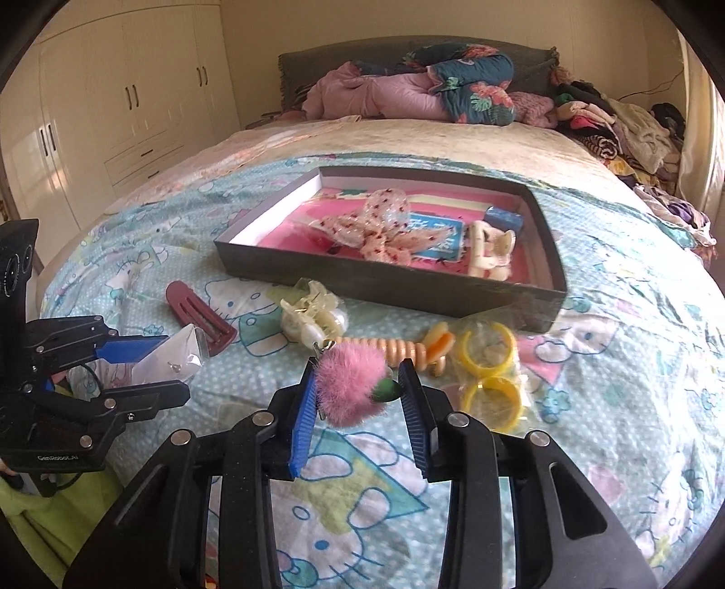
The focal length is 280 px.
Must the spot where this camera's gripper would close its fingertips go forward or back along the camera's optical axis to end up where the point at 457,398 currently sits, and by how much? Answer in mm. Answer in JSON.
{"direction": "forward", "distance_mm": 23}

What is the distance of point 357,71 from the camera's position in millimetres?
1457

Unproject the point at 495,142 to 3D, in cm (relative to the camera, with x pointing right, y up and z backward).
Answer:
(40.4, 46.0, -66.1)

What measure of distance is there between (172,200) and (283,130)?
868 millimetres

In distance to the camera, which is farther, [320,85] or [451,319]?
[320,85]

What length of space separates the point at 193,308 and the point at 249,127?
2.605 meters

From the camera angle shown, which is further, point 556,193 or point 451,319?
point 556,193

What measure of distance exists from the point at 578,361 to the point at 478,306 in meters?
0.086

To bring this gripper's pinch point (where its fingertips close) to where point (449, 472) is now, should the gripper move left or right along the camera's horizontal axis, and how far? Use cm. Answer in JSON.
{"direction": "right", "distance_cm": 2.4}

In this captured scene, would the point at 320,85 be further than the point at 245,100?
No

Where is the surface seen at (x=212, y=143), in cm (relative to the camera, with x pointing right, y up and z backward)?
(-145.4, 151.9, -216.6)

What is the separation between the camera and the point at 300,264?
0.697 feet

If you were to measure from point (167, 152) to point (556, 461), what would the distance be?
272.3 centimetres

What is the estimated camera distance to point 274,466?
63mm

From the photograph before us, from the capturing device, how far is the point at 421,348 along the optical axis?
165 mm

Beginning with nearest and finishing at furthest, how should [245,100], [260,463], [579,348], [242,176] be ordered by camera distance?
1. [260,463]
2. [579,348]
3. [242,176]
4. [245,100]

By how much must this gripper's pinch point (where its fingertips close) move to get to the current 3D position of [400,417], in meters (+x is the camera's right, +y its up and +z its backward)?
(0.022, -0.033, -0.020)

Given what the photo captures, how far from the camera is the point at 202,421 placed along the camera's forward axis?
0.151m

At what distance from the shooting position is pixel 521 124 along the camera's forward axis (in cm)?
107.1

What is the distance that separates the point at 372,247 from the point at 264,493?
7.39 inches

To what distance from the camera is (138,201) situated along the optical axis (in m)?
0.661

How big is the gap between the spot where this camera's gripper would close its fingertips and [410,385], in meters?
0.036

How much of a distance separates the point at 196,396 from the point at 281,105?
2.787 metres

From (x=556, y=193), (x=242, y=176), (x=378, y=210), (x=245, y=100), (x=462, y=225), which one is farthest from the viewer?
(x=245, y=100)

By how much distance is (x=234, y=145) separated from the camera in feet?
3.575

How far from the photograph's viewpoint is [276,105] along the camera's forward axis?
2.121 meters

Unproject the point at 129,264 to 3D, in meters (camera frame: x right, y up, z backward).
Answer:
(-0.348, 0.049, -0.312)
